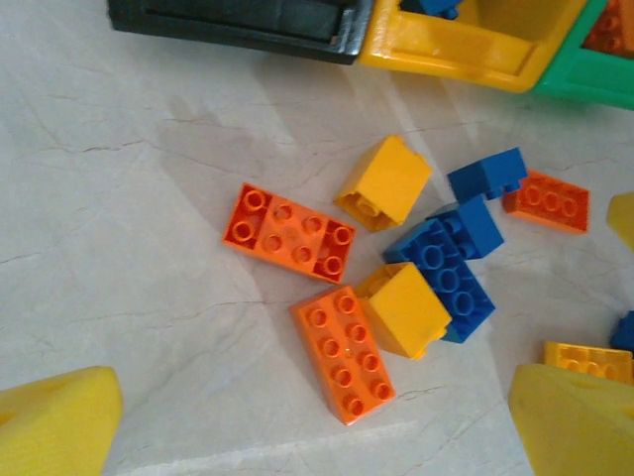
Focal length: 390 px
- If the blue studded brick at <451, 278> were exchanged with the long orange eight-stud brick at <342, 352>, would the blue studded brick at <451, 278> have to travel rightward in the camera's view?
(A) no (B) yes
- (A)
- If the blue studded brick at <451, 278> were nudged slightly rightward in the image, would it get farther sideways from the long orange eight-stud brick at <342, 352>?
(A) no (B) yes
- (B)
